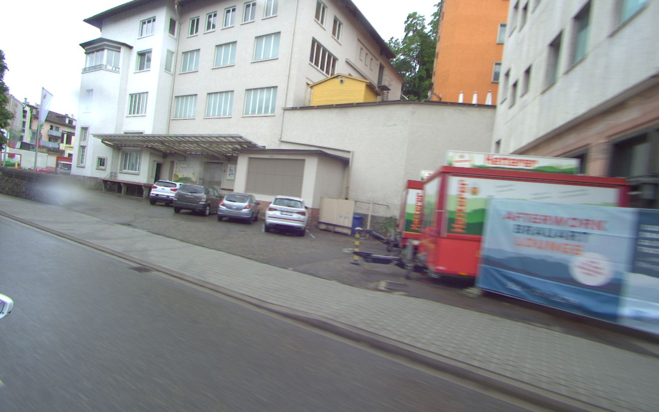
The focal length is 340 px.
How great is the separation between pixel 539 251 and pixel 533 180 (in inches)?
59.3

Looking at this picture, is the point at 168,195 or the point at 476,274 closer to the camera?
the point at 476,274

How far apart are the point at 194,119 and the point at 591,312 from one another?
32.2m

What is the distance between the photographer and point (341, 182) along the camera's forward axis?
2157 centimetres

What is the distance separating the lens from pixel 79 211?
586 inches

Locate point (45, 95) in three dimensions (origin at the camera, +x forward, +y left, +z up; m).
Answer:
(18.74, 15.78, 6.38)

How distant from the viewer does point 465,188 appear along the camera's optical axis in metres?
7.07

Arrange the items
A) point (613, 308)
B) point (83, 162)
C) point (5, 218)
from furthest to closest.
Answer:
point (83, 162), point (5, 218), point (613, 308)

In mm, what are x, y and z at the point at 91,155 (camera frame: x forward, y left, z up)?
(33747, 23894, 5768)

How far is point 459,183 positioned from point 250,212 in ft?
39.1

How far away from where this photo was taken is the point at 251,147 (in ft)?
74.5

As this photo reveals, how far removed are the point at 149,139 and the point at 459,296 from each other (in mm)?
28082

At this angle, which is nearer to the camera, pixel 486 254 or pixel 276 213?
pixel 486 254

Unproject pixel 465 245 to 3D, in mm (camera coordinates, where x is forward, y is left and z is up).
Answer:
(7090, -2825, -612)

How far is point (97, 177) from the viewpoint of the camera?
33785 mm

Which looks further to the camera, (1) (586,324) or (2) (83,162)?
(2) (83,162)

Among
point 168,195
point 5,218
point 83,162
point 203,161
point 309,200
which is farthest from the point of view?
point 83,162

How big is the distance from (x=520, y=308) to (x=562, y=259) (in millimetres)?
1145

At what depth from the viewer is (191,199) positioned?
1754 cm

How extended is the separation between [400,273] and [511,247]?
3.07 meters

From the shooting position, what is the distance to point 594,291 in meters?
5.60

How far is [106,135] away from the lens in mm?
33790

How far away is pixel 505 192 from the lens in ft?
22.8
